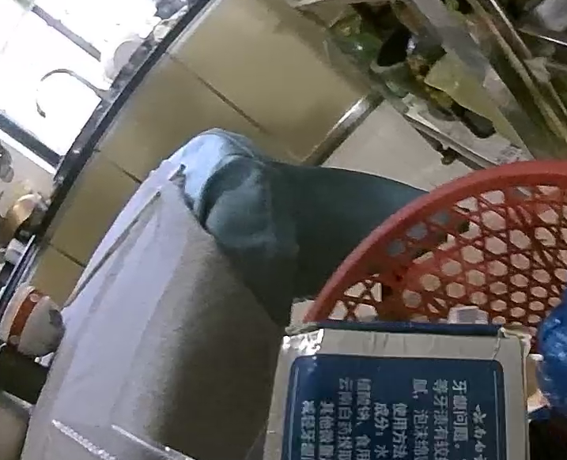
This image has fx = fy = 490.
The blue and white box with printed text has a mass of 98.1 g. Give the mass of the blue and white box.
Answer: 98.1 g
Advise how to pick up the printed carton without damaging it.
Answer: Grip its sides gently, without crushing
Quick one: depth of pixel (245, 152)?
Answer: 480 mm
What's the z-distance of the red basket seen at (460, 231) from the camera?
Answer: 266 mm
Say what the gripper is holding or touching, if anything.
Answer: No clear contact visible
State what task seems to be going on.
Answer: Possibly sorting items in a basket
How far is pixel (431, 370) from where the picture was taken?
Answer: 90 mm
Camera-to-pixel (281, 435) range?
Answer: 88 mm
